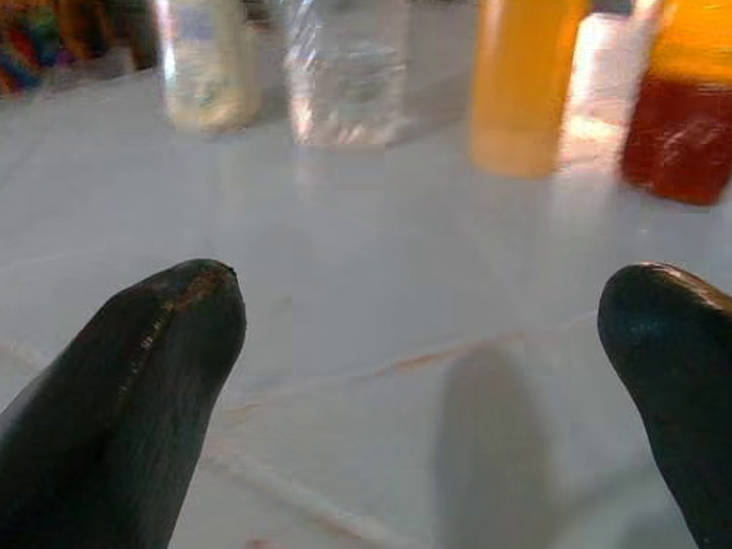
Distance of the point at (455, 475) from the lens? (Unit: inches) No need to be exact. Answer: 6 inches.
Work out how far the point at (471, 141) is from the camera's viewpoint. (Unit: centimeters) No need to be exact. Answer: 32 centimeters.
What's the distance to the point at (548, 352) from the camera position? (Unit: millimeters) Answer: 195 millimeters.
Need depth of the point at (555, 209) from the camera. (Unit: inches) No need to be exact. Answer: 11 inches.
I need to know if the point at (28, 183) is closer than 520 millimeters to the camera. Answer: Yes.
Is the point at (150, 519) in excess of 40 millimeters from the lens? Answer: Yes.
